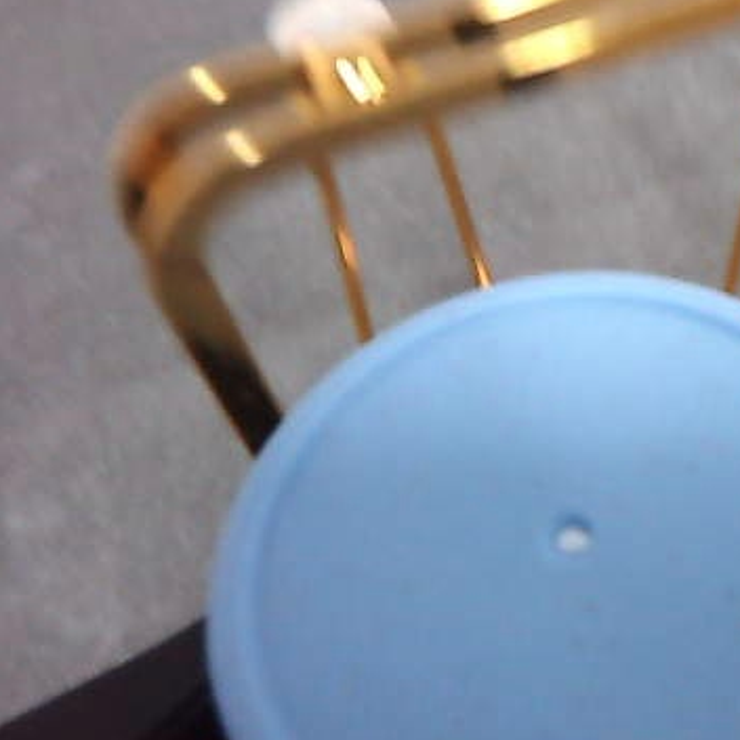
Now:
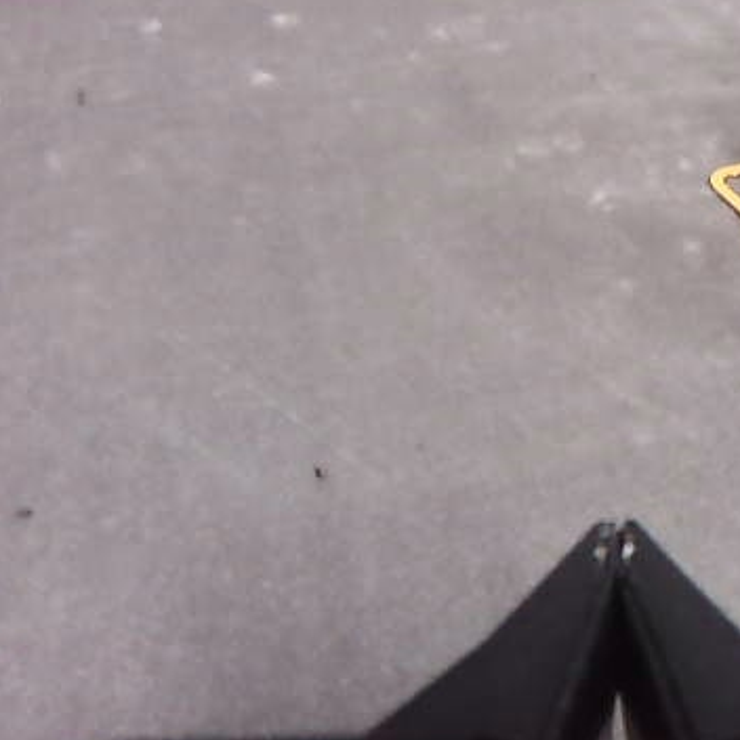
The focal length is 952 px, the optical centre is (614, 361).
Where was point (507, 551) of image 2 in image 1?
out of view
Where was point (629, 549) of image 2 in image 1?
on the gripper
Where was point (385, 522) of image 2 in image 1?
out of view
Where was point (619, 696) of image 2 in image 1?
on the gripper
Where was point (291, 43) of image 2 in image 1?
out of view
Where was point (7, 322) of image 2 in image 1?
out of view
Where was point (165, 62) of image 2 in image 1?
out of view
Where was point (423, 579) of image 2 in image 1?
out of view
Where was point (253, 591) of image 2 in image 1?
out of view
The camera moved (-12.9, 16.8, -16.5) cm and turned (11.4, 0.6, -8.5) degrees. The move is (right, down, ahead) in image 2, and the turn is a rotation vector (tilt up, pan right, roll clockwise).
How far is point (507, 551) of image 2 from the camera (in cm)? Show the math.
In image 1: out of view, so can't triangulate
Depth by eye ≈ 25.0 cm
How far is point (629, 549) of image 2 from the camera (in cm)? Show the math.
In image 1: it moves with the camera, so can't triangulate
Depth by eye ≈ 12.0 cm
